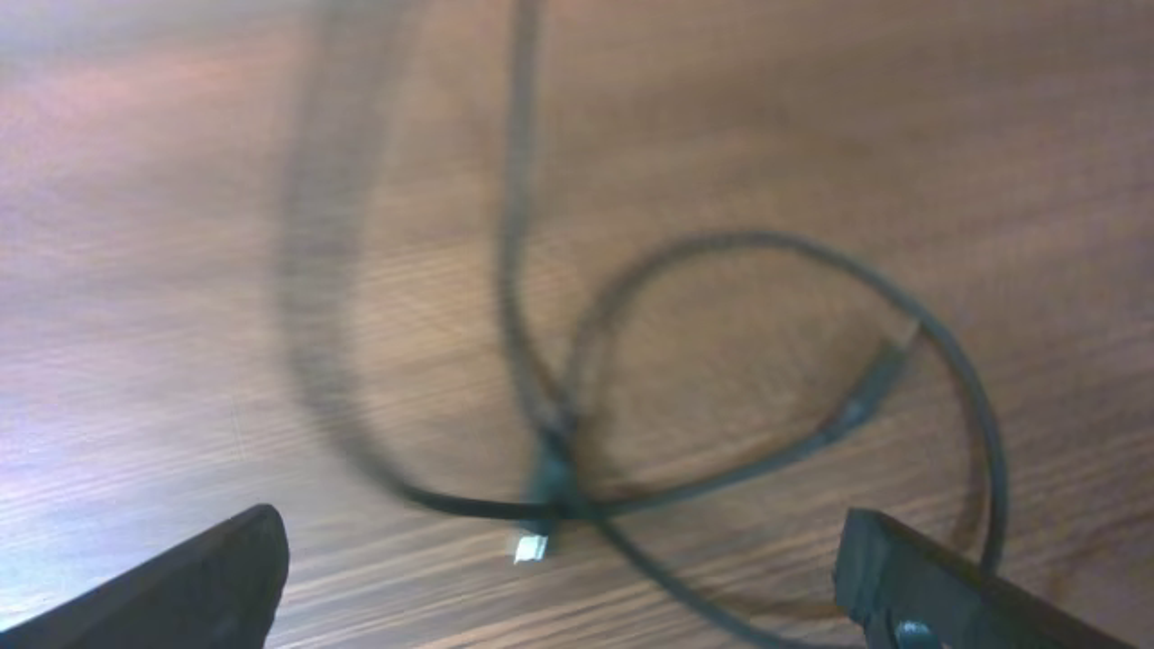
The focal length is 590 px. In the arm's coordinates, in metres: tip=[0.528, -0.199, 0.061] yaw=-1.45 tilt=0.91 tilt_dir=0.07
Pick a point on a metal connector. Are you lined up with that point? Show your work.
Metal connector: at (531, 543)
Spot straight below the gripper: (555, 572)
Gap right in the picture: about -0.007 m
Gap up in the picture: about 0.007 m
Picture right, in the arm's axes = (cos(yaw), sin(yaw)) = (cos(-1.45), sin(-1.45)) = (0.121, -0.993)
Picture up, in the arm's axes = (-sin(yaw), cos(yaw)) = (0.993, 0.121)
Move = gap right * picture right + gap up * picture up = -0.007 * (0.121, -0.993) + 0.007 * (0.993, 0.121) = (0.006, 0.008) m
New position = tip + move = (0.528, -0.199) + (0.006, 0.008) = (0.534, -0.191) m
Length of the move = sqrt(0.006^2 + 0.008^2) = 0.010 m
Lined up (within 0.02 m)? 0.010 < 0.02, so yes
